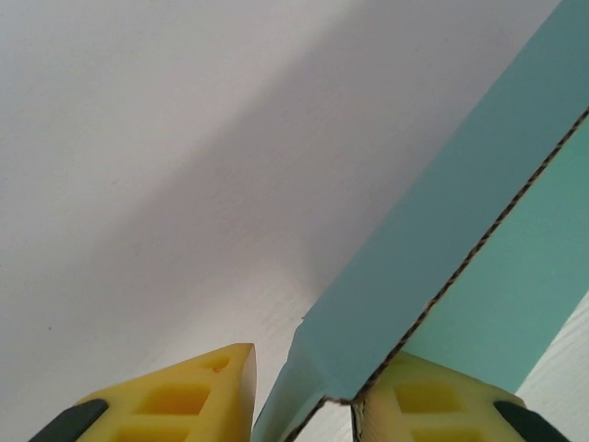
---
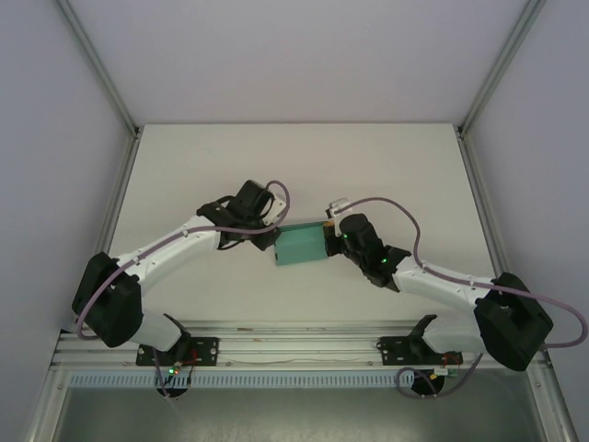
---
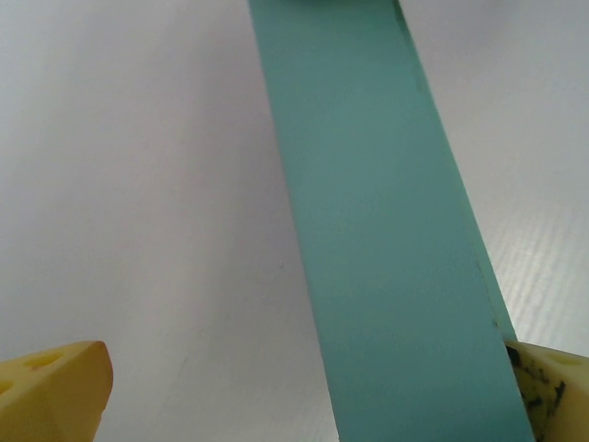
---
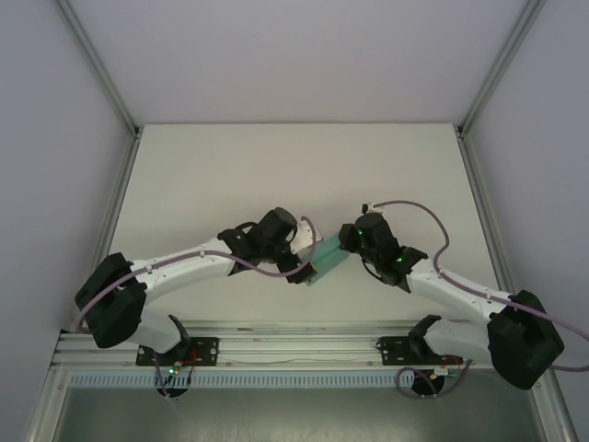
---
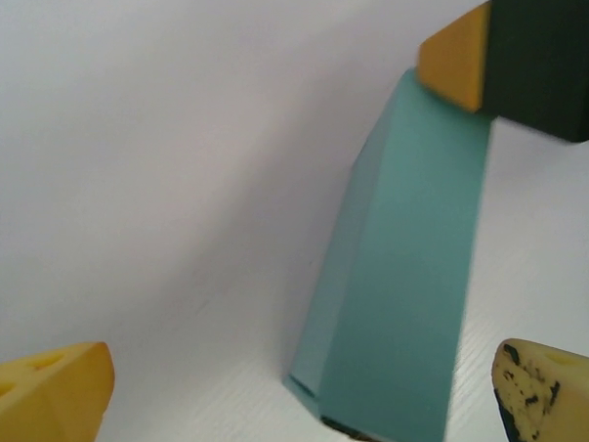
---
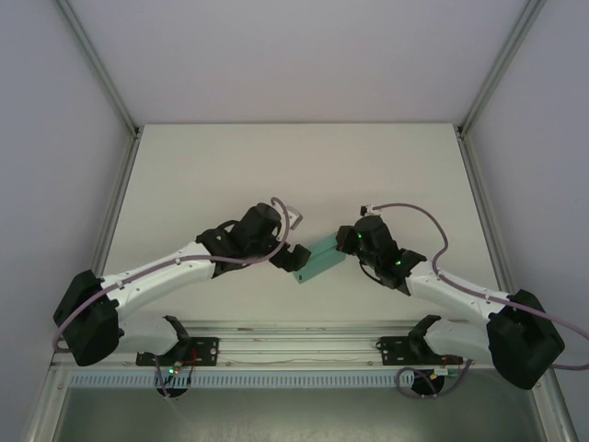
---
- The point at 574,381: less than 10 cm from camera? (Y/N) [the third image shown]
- Y
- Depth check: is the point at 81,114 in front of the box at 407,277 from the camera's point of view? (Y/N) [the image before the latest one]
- N
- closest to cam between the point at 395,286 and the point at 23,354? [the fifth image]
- Pretty sure it's the point at 395,286.
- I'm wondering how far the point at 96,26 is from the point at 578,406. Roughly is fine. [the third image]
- 30 cm or so.
